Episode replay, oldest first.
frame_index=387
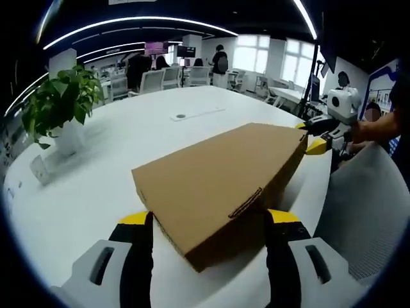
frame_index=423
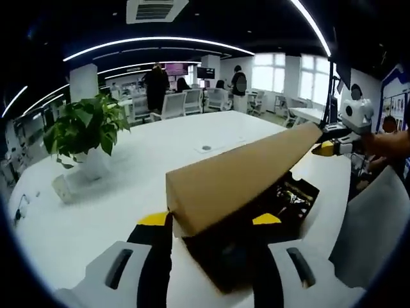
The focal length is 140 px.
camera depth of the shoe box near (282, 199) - 24.7 cm.
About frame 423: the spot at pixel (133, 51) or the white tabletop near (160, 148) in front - The white tabletop near (160, 148).
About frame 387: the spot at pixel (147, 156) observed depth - 34.0 cm.
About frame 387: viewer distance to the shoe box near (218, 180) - 12.7 cm.
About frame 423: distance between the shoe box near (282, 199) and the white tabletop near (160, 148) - 53.2 cm.
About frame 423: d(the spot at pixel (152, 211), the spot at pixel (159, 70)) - 272.5 cm.
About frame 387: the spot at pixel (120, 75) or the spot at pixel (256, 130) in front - The spot at pixel (256, 130).
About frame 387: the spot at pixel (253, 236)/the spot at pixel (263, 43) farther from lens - The spot at pixel (263, 43).
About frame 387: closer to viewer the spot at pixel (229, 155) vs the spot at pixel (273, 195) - The spot at pixel (273, 195).
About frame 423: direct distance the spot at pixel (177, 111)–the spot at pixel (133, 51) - 423.7 cm.
